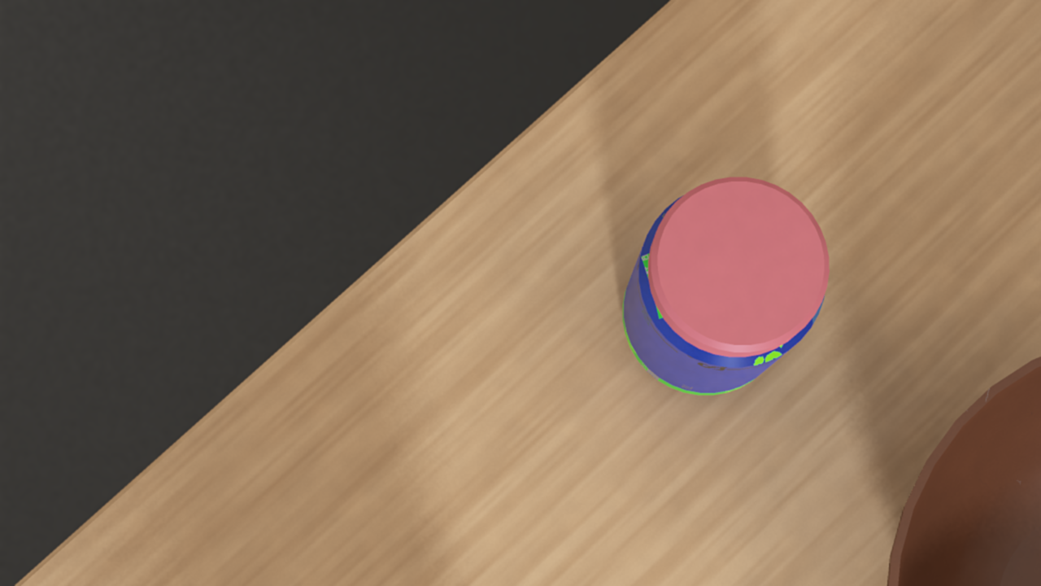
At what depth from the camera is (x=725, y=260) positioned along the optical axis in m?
0.530

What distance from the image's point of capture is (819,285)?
52.9 centimetres

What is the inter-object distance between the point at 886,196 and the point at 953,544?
0.137 meters

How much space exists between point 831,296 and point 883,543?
0.096m

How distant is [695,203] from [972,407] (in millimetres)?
118

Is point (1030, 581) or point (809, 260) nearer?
point (809, 260)

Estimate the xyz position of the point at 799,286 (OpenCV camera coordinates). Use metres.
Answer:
(0.089, -0.002, 0.528)

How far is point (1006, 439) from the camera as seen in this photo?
0.599m

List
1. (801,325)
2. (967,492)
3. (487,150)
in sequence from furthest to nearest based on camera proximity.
(487,150)
(967,492)
(801,325)

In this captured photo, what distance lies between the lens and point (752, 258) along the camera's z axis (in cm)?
53.0

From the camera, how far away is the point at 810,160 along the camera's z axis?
64.7 cm

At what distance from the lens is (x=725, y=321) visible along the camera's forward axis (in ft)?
1.727

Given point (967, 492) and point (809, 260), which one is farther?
point (967, 492)

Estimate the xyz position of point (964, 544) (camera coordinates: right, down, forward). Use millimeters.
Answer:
(164, 93, 609)

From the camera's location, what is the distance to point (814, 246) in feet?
1.741

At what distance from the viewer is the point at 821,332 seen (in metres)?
0.635

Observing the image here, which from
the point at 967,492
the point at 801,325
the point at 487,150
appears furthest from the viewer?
the point at 487,150

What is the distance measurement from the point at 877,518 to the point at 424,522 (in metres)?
0.171

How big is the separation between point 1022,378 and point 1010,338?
0.078 m

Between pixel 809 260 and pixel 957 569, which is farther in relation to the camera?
pixel 957 569

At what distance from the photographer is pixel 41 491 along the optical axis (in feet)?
4.171

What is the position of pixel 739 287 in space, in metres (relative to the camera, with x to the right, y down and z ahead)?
(0.070, -0.002, 0.528)

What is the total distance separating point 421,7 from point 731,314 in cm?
86.1
